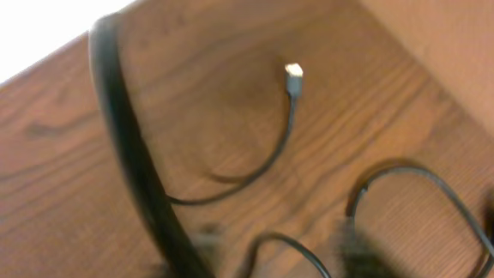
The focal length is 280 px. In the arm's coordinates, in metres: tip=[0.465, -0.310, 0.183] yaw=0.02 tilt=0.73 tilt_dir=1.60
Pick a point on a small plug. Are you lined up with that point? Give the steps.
Small plug: pixel (294, 71)
Where the gripper would land if it went straight down: (273, 244)
Error right in the image ≈ 0.022 m
Error up in the image ≈ 0.182 m
Image right, in the arm's axes = (cos(yaw), sin(yaw)) = (cos(0.02), sin(0.02)) = (1.000, 0.020)
Image up, in the arm's axes = (-sin(yaw), cos(yaw)) = (-0.020, 1.000)
Move = error right × image right + error up × image up = 0.022 × (1.000, 0.020) + 0.182 × (-0.020, 1.000) = (0.018, 0.182) m
New position = tip + move = (0.465, -0.310) + (0.018, 0.182) = (0.483, -0.128) m
Distance to move = √(0.018² + 0.182²) = 0.183 m
Lined up (within 0.02 m)? 0.183 ≥ 0.02, so no
